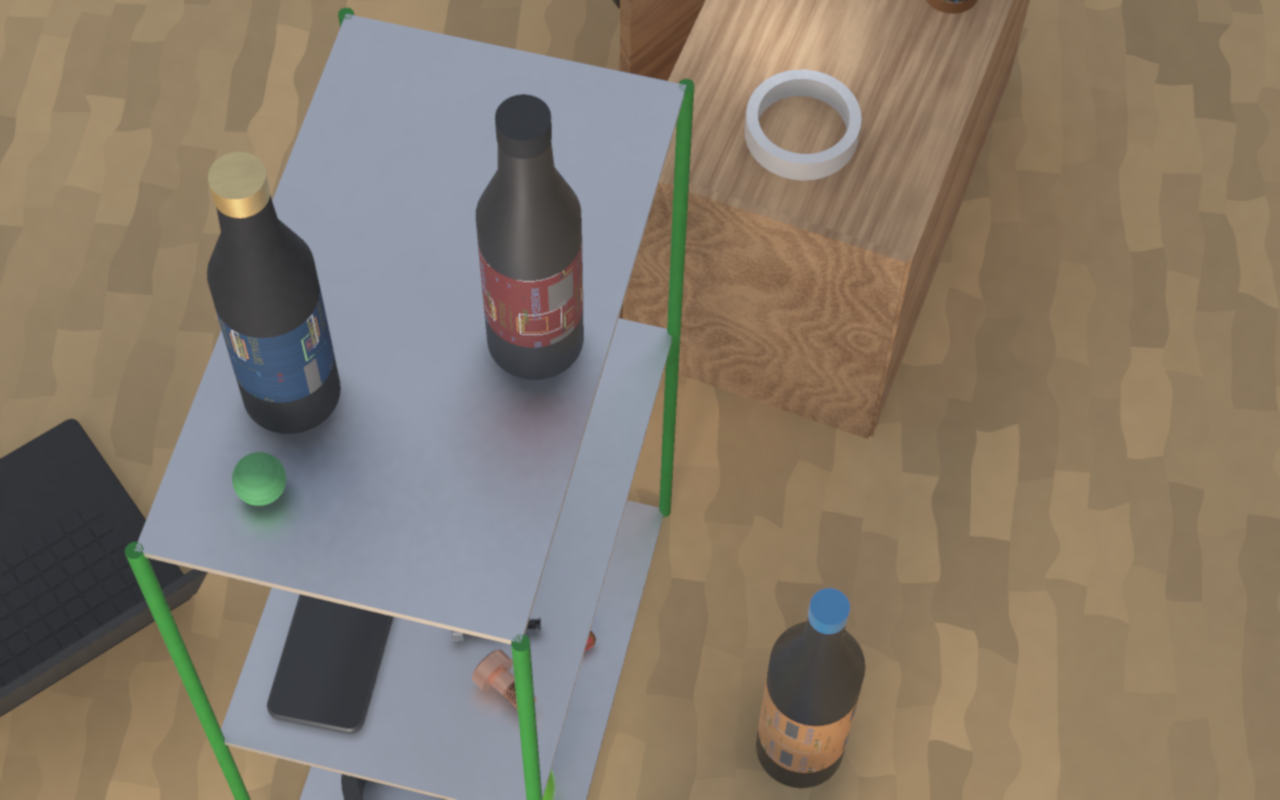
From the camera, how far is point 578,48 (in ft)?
7.57

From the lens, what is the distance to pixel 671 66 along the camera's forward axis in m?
2.24

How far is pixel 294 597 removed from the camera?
5.445 ft

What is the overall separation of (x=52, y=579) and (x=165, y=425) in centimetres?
18.1

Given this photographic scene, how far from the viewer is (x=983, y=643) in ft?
6.56

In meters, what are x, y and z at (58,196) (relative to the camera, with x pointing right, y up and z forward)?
(-0.568, 0.199, 2.213)

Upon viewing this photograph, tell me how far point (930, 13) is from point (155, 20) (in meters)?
0.83

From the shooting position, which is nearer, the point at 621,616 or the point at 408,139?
the point at 408,139

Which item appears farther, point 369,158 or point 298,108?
point 298,108

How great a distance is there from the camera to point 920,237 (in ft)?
6.04

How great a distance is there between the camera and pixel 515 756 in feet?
5.26

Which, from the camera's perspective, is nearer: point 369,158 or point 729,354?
point 369,158

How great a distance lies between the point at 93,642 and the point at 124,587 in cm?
21.6

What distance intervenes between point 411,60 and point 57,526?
2.392 ft

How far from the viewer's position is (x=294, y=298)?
4.085 feet

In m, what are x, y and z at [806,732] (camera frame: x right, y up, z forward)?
(0.133, -0.266, 1.815)

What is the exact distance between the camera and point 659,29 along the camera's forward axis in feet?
7.11

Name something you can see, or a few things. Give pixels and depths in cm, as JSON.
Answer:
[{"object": "bolt", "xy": [496, 675], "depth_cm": 160.8}, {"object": "bottle", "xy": [810, 695], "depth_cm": 176.1}]
